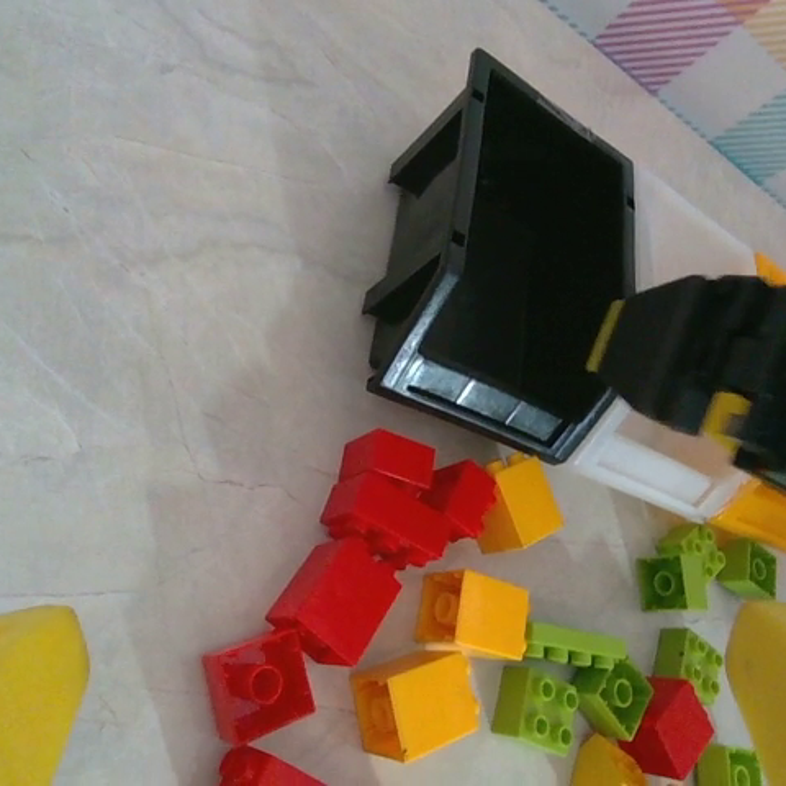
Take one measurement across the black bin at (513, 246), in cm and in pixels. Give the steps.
Real size ≈ 12.8 cm
Edges: (395, 231), (632, 280)
Size in the image = √((632 - 395)² + (280 - 231)²) = 242 px
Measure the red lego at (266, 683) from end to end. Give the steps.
Real size ≈ 3.5 cm
Edges: (211, 703), (304, 671)
Size in the image = √((304 - 211)² + (703 - 671)²) = 98 px
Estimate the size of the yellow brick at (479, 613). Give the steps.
Real size ≈ 4.8 cm
Edges: (422, 604), (526, 622)
Size in the image = √((526 - 422)² + (622 - 604)²) = 106 px
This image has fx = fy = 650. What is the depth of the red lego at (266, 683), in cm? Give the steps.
Depth = focal length × real size / size in the image = 650 × 3.5 / 98 = 23.2 cm
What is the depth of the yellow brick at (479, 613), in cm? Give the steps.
Depth = focal length × real size / size in the image = 650 × 4.8 / 106 = 29.4 cm
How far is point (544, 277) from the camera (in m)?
0.396
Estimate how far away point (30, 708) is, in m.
0.080
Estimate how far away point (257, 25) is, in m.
0.356
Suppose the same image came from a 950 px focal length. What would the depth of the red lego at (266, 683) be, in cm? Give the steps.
Depth = focal length × real size / size in the image = 950 × 3.5 / 98 = 33.9 cm
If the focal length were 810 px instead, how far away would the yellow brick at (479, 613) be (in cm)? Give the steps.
Depth = focal length × real size / size in the image = 810 × 4.8 / 106 = 36.7 cm
